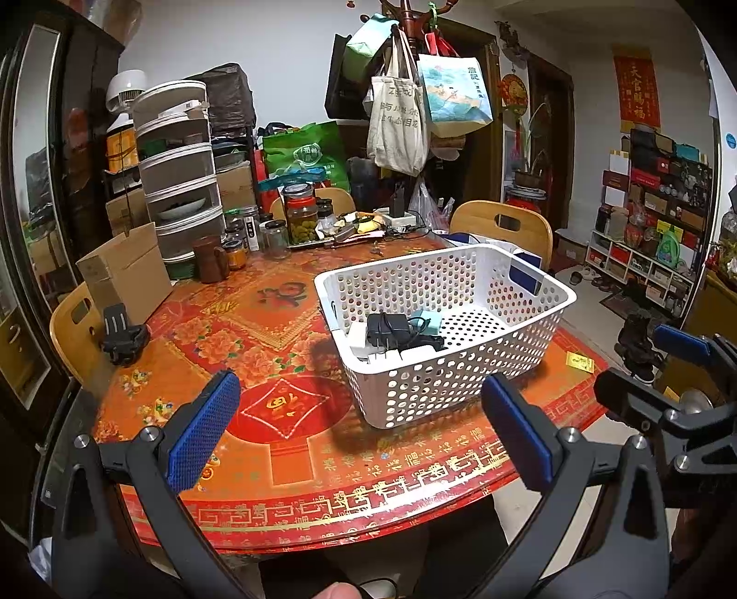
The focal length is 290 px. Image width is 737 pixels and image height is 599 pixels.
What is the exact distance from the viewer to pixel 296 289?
2.128 ft

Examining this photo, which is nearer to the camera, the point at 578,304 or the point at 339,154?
the point at 339,154

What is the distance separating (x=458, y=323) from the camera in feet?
1.547

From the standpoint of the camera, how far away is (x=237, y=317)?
557 mm

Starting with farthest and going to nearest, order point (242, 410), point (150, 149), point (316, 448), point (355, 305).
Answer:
point (150, 149) > point (355, 305) > point (242, 410) > point (316, 448)

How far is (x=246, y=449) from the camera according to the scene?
29.2 centimetres

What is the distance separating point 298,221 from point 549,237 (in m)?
0.767

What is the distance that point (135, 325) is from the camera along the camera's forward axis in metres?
0.488

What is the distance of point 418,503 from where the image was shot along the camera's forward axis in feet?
0.768

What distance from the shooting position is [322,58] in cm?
123.2

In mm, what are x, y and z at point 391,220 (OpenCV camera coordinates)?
(83, -275, 970)

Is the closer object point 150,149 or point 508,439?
point 508,439

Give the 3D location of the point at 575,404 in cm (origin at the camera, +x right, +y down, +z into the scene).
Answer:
(28.9, 14.9, 29.8)

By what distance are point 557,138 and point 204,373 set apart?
3433mm

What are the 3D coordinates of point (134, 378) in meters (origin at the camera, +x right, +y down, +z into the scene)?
(-0.433, 0.154, 0.380)

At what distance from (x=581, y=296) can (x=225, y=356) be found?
8.191ft

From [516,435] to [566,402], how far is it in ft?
1.092

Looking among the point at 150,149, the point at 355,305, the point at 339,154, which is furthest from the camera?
the point at 339,154

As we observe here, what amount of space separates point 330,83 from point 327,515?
4.221 feet

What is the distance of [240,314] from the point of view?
564 mm

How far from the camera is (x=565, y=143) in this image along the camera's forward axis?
222.1cm

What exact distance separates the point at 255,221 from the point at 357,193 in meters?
0.737

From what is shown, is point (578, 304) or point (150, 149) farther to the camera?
point (578, 304)
